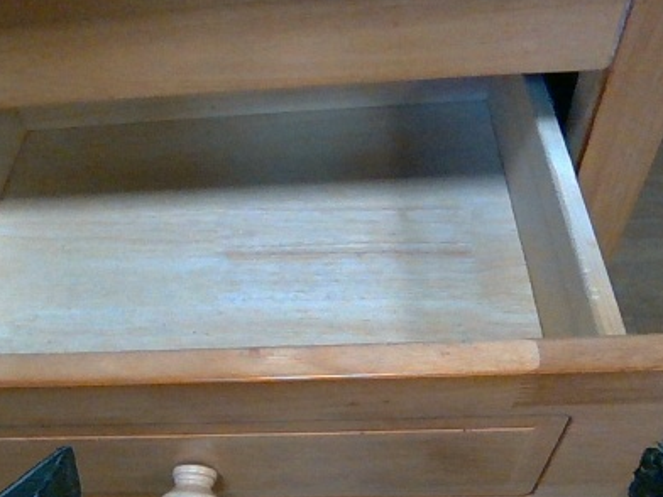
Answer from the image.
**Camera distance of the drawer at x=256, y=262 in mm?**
About 390 mm.

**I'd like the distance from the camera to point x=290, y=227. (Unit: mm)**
I'd say 405 mm.

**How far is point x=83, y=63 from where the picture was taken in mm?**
The camera is 302 mm from point x=83, y=63.

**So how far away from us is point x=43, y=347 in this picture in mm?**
358 mm.

